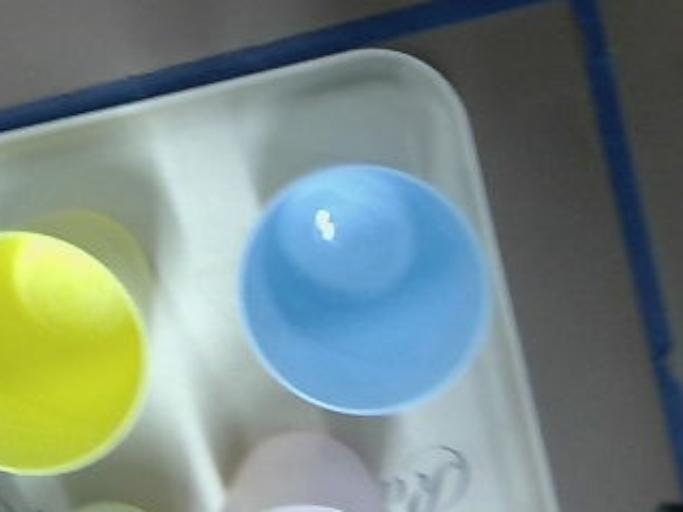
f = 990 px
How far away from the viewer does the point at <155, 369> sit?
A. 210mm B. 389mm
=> B
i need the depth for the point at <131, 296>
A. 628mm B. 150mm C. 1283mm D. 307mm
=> D
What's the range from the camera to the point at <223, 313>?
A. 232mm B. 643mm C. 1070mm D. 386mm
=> D
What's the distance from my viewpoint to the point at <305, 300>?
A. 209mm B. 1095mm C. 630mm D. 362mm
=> D
